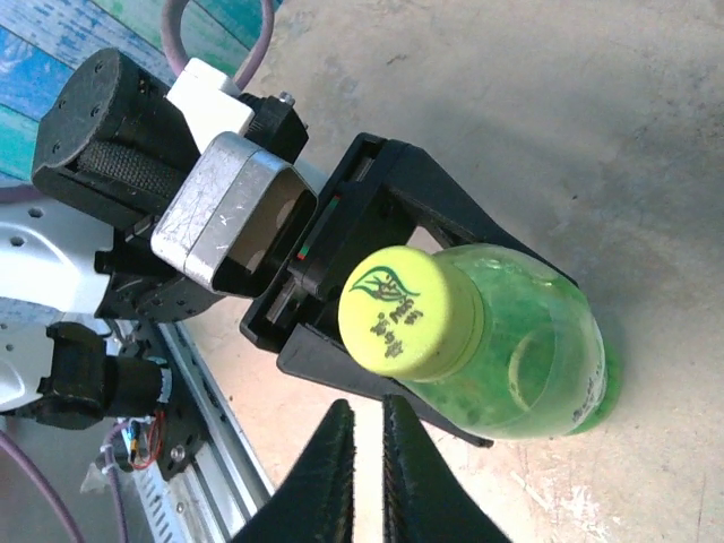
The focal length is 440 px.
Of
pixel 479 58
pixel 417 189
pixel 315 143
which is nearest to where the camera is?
pixel 417 189

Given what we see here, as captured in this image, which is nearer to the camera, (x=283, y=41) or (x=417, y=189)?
(x=417, y=189)

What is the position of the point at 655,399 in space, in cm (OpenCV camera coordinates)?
(16.4, 7.3, 24.5)

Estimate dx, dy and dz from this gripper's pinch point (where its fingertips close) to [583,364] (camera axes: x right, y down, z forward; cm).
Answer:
(6.1, -0.6, 2.9)

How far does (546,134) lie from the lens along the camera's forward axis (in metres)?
0.33

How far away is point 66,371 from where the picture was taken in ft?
1.28

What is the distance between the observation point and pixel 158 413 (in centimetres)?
46.6

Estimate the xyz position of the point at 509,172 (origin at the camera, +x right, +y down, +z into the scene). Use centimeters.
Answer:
(11.1, -7.3, 33.4)

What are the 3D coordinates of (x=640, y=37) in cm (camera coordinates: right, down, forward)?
(19.5, -16.2, 30.7)

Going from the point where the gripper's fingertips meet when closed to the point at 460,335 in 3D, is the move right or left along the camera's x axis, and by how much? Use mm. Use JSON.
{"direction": "right", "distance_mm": 20}

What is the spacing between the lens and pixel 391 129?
16.30 inches

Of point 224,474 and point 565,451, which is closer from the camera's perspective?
point 565,451

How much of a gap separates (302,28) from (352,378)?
516mm

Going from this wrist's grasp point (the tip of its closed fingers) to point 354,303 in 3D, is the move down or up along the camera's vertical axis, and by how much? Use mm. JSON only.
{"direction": "up", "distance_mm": 25}

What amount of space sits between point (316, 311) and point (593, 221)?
20.7 cm

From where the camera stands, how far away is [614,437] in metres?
0.25

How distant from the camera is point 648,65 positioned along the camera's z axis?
298 mm

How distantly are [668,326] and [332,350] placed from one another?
207 millimetres

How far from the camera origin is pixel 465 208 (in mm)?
161

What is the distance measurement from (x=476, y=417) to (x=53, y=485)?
66.7 cm

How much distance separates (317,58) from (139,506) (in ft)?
1.74

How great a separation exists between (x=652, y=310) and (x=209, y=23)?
2.089 feet

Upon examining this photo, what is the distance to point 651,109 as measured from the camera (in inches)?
11.40

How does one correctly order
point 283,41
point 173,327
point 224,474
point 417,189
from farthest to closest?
point 283,41 → point 173,327 → point 224,474 → point 417,189

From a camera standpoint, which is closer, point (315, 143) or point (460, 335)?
point (460, 335)

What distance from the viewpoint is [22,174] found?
57.1 cm

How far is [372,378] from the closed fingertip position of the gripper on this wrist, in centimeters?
6.2
